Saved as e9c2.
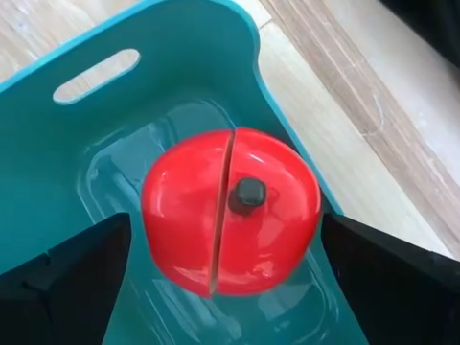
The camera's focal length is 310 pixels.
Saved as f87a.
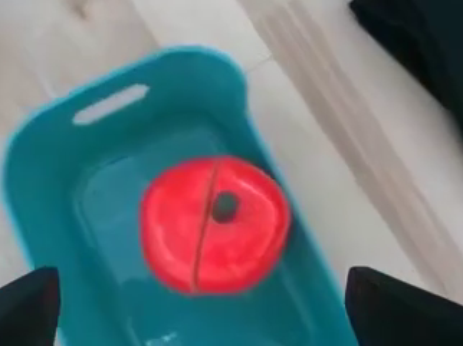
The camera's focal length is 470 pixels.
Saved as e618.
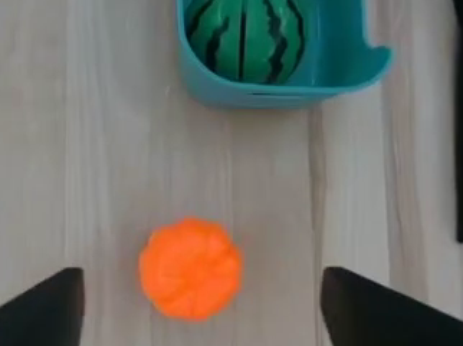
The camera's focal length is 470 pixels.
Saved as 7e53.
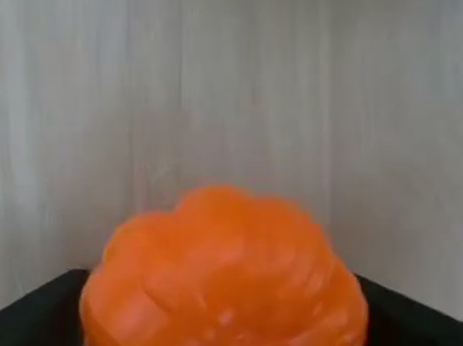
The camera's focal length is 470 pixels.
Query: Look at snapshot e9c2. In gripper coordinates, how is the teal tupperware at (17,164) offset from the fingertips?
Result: 0.077 metres to the left, 0.021 metres up and 0.010 metres forward from the fingertips.
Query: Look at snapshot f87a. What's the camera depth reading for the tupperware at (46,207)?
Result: Maybe 0.204 metres.
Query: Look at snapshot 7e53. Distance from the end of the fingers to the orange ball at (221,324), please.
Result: 0.037 metres away.
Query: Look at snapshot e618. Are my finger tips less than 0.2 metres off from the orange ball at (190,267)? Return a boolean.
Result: true
